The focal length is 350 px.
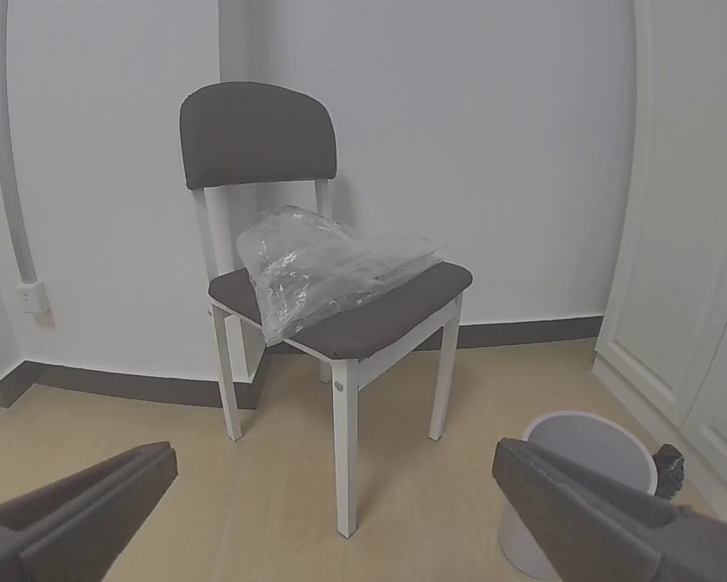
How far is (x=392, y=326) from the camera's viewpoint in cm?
46.8

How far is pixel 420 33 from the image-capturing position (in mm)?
837

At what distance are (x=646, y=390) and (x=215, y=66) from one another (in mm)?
1306

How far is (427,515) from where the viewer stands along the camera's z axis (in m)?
0.645

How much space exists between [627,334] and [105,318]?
1.449 metres

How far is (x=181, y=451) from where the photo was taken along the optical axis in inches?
29.54

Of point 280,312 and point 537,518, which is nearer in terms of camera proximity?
point 537,518

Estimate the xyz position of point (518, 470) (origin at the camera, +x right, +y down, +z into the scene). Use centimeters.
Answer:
(3.9, 4.5, 8.0)

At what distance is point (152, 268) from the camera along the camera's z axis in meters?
0.756

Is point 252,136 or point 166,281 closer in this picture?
point 252,136

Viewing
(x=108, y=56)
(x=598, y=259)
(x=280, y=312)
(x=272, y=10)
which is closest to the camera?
(x=280, y=312)

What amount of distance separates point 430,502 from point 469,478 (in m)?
0.112

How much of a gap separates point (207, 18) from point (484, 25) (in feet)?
2.474

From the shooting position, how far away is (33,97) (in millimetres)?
565

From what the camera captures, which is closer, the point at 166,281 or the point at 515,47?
the point at 166,281

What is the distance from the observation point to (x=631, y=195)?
2.749 feet

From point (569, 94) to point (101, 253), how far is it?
1.411 metres

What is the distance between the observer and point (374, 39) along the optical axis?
83.8 cm

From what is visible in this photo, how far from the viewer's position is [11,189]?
0.637 meters

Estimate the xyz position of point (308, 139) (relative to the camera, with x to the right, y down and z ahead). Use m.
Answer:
(-0.119, -0.339, 0.738)

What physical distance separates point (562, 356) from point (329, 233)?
1042 millimetres

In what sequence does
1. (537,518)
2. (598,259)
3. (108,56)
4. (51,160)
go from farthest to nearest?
(598,259)
(51,160)
(108,56)
(537,518)

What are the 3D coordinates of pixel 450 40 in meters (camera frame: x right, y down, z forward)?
(0.258, -0.699, 0.849)
